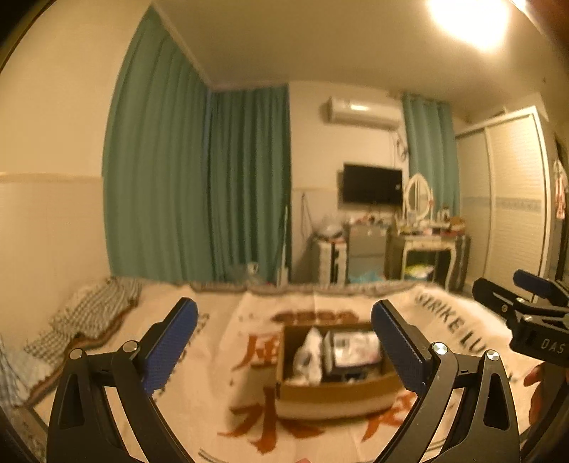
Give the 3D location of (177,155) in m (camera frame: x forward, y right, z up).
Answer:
(1.551, -0.856, 0.689)

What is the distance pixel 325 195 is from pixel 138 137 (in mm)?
1823

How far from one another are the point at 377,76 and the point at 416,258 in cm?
207.3

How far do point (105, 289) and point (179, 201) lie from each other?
113.2 centimetres

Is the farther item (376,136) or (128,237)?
(376,136)

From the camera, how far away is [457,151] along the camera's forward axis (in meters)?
2.014

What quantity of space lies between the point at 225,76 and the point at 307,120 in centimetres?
106.9

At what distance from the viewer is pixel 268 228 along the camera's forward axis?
2.360 metres

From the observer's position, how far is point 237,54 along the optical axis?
149.3cm

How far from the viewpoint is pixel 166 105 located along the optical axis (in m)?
1.255

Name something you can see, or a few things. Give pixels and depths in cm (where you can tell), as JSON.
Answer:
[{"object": "flat plastic-wrapped packet", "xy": [355, 347], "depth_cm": 37.6}, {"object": "open cardboard box", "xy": [330, 394], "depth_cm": 25.5}, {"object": "checked cloth", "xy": [89, 317]}]

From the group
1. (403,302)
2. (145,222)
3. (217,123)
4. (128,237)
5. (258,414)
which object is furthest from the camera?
(217,123)

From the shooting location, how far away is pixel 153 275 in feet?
4.121

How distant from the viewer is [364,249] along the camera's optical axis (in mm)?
1968

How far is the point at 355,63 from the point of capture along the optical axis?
1.575 meters

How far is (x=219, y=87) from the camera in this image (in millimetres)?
2094

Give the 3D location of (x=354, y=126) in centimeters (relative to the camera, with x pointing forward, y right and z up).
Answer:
(213.6, 81.5, 127.2)

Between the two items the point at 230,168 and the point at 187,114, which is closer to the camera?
the point at 187,114
